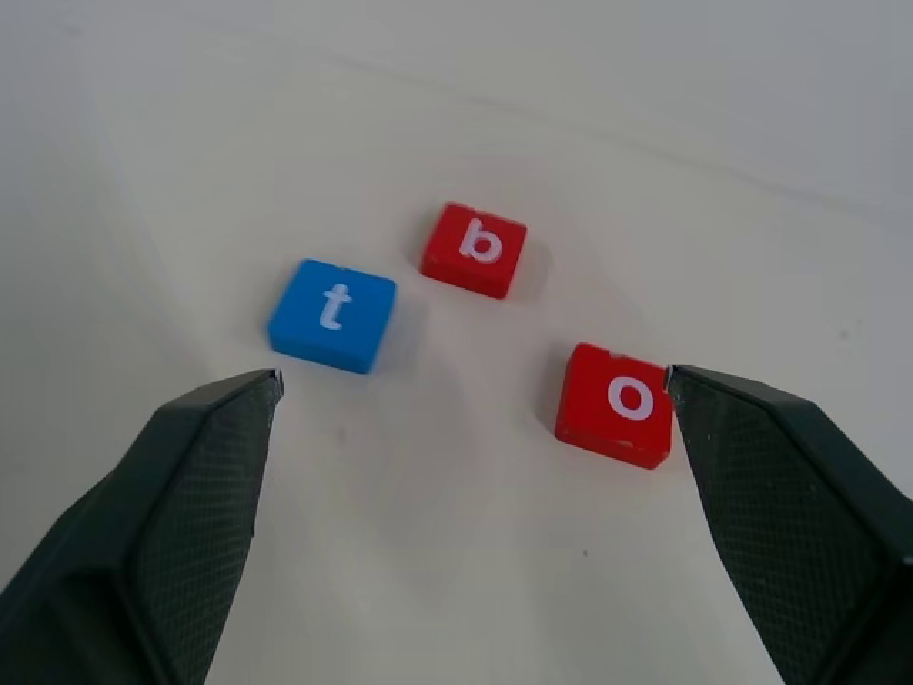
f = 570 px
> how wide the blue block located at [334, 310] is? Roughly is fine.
3 cm
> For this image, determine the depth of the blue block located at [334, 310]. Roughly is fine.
It's roughly 17 cm from the lens.
